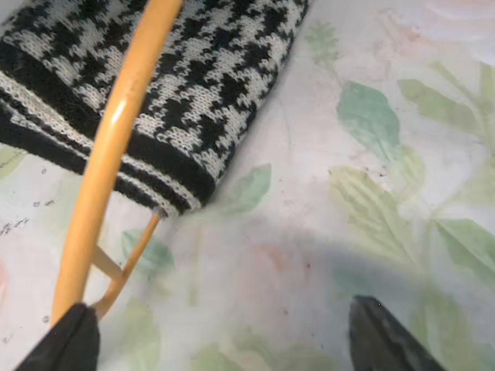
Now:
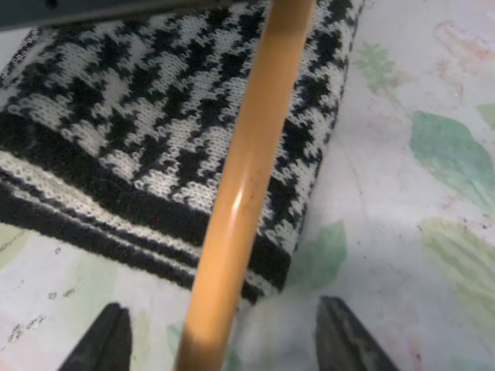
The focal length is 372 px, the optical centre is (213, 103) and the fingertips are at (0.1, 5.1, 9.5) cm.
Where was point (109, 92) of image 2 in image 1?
[85, 38]
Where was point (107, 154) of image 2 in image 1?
[79, 86]
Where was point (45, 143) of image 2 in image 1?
[30, 68]
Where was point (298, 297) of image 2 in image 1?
[224, 216]
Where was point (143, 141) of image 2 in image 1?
[110, 80]
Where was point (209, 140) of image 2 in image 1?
[162, 84]
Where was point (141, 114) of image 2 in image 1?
[111, 59]
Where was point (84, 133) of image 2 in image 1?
[61, 66]
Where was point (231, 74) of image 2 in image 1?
[190, 35]
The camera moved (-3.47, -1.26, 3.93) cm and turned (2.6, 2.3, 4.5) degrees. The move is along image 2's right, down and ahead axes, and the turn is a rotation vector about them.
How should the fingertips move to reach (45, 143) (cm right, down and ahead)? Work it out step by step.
Same point in image 1: (30, 68)
Lens distortion: small, but non-square pixels can throw off triangulation
Depth by eye ≈ 12.9 cm
Right of the camera = (x - centre x) · depth / focal length = (45 - 213) · 12.9 / 372 = -5.8 cm
Down from the camera = (y - centre y) · depth / focal length = (143 - 103) · 12.9 / 372 = 1.4 cm
From the fingertips = (right, down, depth) - fingertips = (-5.8, 1.4, 12.9) - (0.1, 5.1, 9.5) = (-5.9, -3.7, 3.4) cm
Between the fingers? no
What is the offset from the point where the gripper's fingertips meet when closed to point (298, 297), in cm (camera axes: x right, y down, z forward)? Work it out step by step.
Same point in image 1: (224, 216)
Lens distortion: small
Corrected for the turn = (224, 216) rotated by (-2.6, -2.3, -4.5) degrees = (219, 234)
Shift in x = 219 - 298 = -79 px
Pixels from centre = 219 - 213 = 6 px
Depth = (focal length · move right - pixels from centre · move ahead) / shift = (372 · (-3.47) - 6 · 3.93) / (-79) = (-1290.84 - 23.58) / (-79) = -1314.42 / (-79) = 16.6 cm
Right of the camera ≈ 3.8 cm
Down from the camera ≈ 8.1 cm
From the fingertips = (right, down, depth) - fingertips = (3.8, 8.1, 16.6) - (0.1, 5.1, 9.5) = (3.7, 3.0, 7.1) cm
Between the fingers? no
